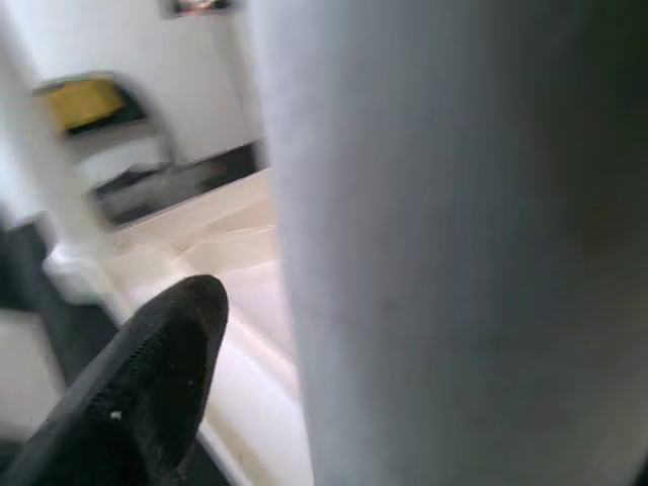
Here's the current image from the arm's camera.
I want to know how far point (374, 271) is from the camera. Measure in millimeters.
60 millimeters
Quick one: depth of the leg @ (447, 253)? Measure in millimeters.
51 millimeters
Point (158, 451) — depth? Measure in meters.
0.065 meters
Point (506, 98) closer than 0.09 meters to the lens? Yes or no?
yes
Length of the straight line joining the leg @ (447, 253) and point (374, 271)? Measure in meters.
0.013 meters
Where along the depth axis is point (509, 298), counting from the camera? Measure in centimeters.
4.9 centimeters
